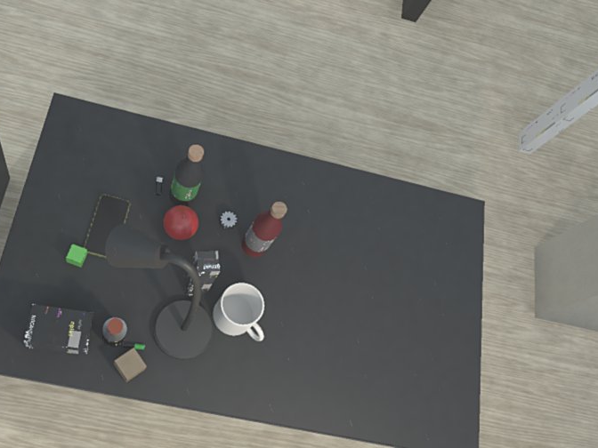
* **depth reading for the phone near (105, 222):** 145 cm.
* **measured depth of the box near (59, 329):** 129 cm.
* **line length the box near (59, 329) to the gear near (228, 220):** 44 cm.
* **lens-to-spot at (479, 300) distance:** 166 cm.
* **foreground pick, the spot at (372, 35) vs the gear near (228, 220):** The gear near (228, 220).
